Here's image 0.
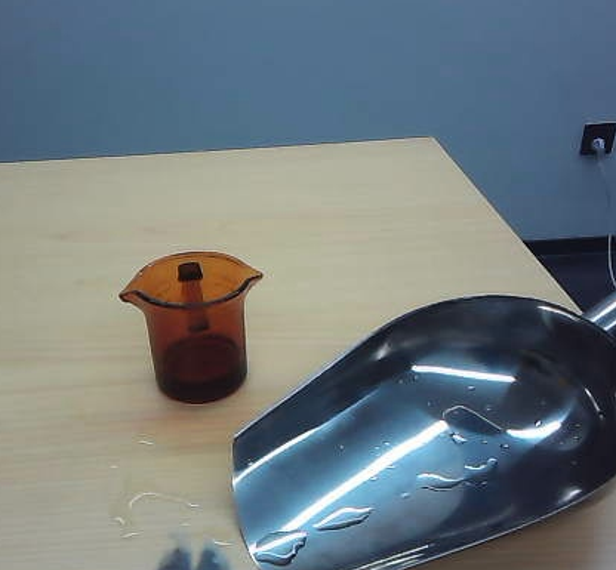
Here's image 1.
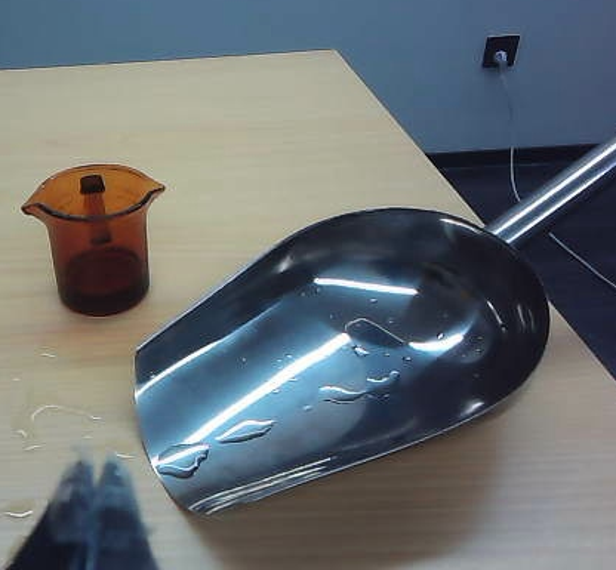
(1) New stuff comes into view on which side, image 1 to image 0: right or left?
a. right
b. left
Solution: b. left
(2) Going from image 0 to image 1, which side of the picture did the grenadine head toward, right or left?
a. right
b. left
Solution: b. left
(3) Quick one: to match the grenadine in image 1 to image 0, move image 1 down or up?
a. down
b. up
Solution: a. down
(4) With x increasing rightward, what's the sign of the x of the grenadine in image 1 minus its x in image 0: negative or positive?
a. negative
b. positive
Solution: a. negative
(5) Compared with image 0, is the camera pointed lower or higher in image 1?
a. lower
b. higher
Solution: a. lower
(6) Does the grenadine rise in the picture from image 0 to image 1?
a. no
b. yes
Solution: b. yes
